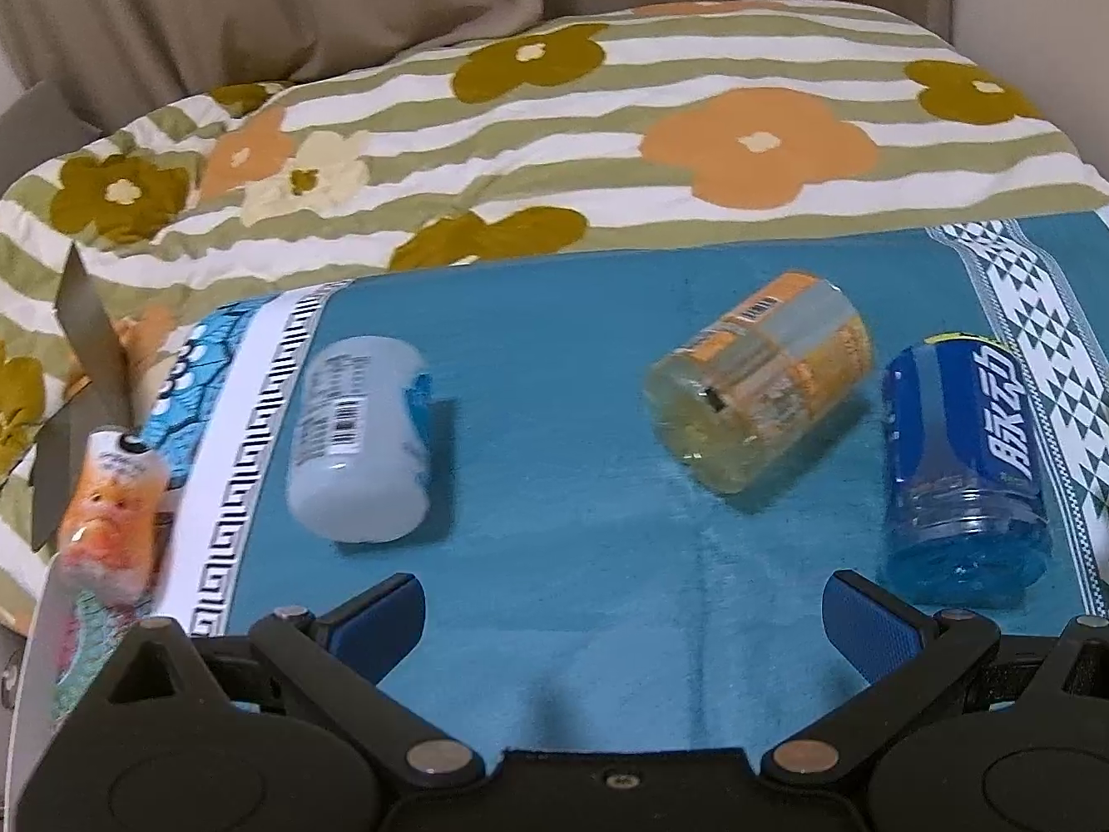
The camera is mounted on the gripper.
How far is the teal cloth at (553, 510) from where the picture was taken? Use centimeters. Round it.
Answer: approximately 26 cm
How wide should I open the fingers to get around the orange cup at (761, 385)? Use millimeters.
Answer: approximately 56 mm
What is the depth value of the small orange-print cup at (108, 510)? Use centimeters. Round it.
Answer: approximately 23 cm
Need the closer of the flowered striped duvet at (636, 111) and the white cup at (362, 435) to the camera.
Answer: the white cup
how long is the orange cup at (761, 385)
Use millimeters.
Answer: approximately 95 mm
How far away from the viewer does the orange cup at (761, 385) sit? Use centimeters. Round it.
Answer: approximately 21 cm
